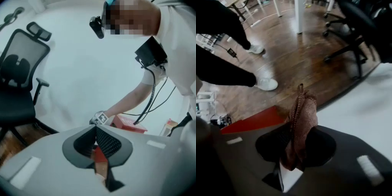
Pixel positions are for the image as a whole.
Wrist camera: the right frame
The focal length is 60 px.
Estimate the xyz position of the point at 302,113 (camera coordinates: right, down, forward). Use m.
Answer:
(0.013, 0.026, 0.090)

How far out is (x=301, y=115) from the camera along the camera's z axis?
9.1cm

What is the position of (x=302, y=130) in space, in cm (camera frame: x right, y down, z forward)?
(1.3, 5.0, 8.2)

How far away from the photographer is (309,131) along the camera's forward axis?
7.7 cm

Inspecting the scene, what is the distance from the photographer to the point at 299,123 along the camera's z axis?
0.289 feet

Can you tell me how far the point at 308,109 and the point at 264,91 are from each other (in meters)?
0.710

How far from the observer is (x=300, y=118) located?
0.293 ft

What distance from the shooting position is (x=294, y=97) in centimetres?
66.0

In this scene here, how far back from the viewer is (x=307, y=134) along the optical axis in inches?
3.12

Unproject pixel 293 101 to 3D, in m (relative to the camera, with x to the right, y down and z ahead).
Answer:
(-0.011, 0.042, 0.665)

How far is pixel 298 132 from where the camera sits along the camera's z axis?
0.085m

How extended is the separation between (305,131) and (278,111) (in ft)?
2.130

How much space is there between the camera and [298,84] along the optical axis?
0.645 m

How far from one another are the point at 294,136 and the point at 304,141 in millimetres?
17

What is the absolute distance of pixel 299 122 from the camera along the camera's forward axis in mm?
88
